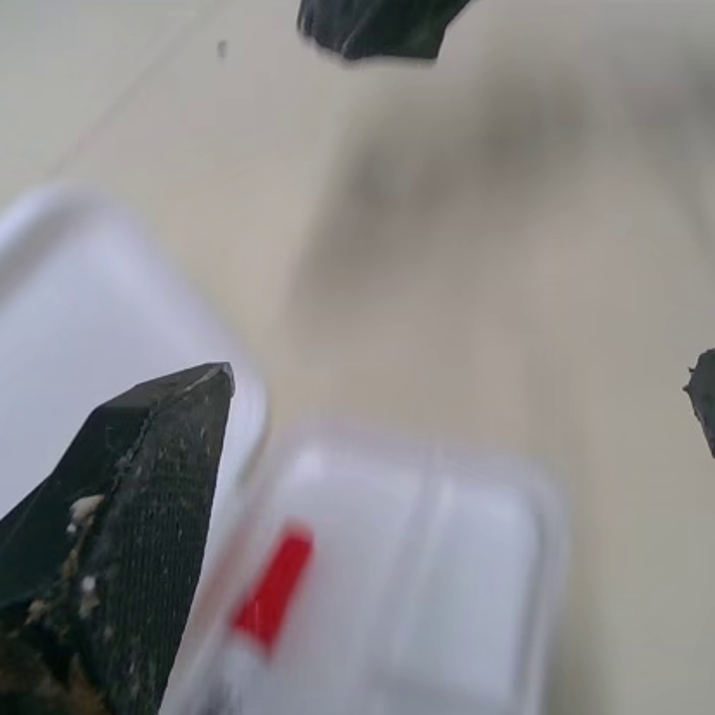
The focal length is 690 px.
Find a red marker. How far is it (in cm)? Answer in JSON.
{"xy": [212, 710], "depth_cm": 17.0}
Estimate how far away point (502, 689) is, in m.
0.172
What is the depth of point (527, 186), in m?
0.335
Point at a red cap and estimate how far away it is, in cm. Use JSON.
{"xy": [258, 618], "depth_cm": 18.5}
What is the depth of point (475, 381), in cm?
24.7
